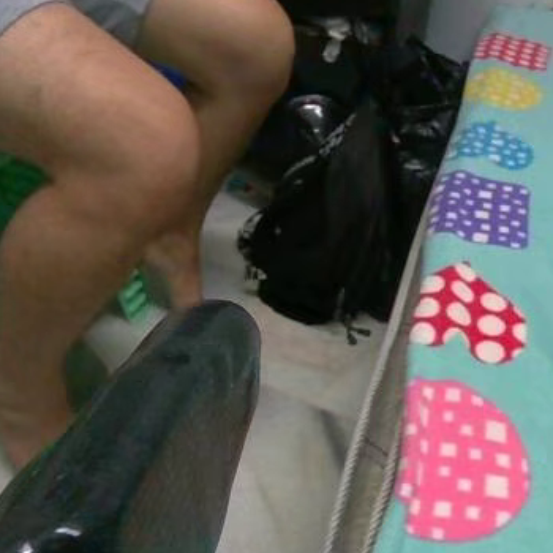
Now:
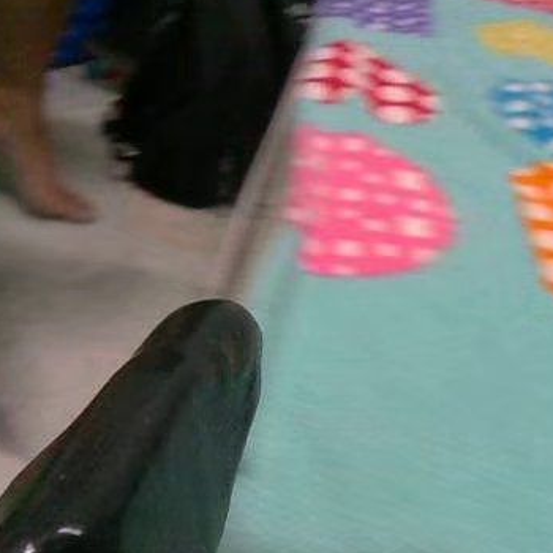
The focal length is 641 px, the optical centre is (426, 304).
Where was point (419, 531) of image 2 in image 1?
out of view
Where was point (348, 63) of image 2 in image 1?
[453, 295]
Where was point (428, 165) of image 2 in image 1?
[513, 412]
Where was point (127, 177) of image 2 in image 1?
[258, 293]
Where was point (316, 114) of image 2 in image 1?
[424, 360]
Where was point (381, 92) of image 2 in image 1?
[479, 326]
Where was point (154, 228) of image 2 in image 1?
[277, 344]
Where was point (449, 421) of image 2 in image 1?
out of view
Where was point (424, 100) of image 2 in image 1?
[515, 330]
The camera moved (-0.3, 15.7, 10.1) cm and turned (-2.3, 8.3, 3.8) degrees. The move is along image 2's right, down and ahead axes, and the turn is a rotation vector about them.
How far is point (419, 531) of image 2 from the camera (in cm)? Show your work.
Same point in image 1: out of view, so can't triangulate
Estimated depth ≈ 23.5 cm
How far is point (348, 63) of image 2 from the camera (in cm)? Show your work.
Same point in image 1: (453, 295)
Lens distortion: small
Without the rotation = (453, 295) rotated by (2.3, -8.3, -3.8) degrees = (358, 270)
Parallax in y = 270 − 63 = 207 px
Pixels from centre = 270 − 304 = -34 px
Depth = (focal length × move down − pixels from centre × move ahead) / parallax = (641 × 15.7 − (-34) × 10.1) / 207 = (10063.7 − (-343.4)) / 207 = 10407.1 / 207 = 50.3 cm
